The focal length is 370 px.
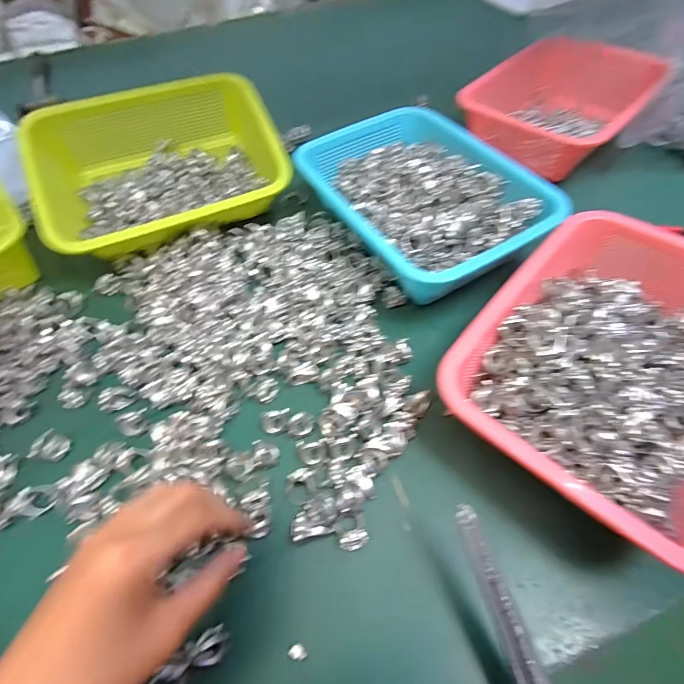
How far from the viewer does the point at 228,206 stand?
1.460 feet

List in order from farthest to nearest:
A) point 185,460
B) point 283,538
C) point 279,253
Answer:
point 279,253, point 185,460, point 283,538

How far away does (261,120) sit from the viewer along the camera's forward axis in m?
0.456

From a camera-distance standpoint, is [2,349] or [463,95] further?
[463,95]

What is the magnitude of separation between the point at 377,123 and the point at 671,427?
0.445 metres

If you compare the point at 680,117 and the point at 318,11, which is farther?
the point at 318,11

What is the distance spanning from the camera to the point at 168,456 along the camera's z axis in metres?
0.306

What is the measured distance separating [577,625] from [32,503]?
40.9 cm

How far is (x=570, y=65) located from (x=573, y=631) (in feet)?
2.334

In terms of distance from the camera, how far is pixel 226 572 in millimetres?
191

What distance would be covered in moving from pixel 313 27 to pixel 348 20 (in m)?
0.083

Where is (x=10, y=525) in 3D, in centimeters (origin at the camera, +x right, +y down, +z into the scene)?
(-26.0, 14.4, 29.5)

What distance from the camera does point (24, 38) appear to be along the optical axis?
1308 millimetres

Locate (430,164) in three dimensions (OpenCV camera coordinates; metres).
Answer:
(0.103, -0.206, 0.435)

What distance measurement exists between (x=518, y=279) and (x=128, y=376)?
36.1cm

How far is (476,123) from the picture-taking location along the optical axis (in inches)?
20.34

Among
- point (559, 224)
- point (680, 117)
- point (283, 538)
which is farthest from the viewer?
point (680, 117)

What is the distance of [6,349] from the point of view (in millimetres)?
383

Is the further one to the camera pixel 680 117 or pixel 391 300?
pixel 680 117

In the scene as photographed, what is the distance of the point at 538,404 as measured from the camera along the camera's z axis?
26.4cm

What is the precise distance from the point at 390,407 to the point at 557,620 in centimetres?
17.8

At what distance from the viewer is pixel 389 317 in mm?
406

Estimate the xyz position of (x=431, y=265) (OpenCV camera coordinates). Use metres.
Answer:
(0.088, -0.075, 0.371)
